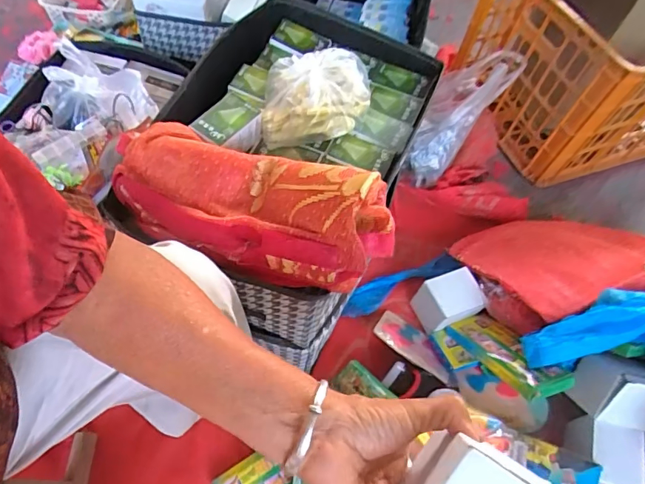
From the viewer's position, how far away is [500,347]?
2.425 feet

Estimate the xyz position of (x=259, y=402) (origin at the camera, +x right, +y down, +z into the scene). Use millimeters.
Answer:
(-39, 98, 270)

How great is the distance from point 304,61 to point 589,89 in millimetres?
555

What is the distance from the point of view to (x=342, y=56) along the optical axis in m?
0.641

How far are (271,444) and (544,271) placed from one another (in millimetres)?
640

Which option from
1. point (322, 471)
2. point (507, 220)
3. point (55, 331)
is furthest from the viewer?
point (507, 220)

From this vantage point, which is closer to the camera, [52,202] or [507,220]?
[52,202]

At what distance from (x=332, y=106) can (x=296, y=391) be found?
0.429 metres

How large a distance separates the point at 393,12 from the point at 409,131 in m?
0.633

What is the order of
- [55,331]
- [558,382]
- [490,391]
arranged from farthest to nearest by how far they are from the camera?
[490,391], [558,382], [55,331]

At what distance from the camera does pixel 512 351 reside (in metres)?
0.723

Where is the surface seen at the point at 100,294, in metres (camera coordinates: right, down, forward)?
(-0.136, 0.032, 0.266)

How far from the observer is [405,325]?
0.835 meters

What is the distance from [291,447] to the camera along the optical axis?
26.4cm

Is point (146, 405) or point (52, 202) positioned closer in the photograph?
point (52, 202)

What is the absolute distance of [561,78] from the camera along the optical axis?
3.115 feet

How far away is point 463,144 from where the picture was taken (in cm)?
101.1

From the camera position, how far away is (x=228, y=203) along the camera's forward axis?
502 mm

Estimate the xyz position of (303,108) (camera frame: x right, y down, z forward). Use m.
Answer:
(-0.026, -0.161, 0.580)

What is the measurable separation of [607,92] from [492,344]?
46.5 centimetres

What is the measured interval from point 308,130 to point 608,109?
0.589m

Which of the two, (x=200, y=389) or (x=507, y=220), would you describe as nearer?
(x=200, y=389)

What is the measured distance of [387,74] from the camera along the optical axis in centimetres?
72.4
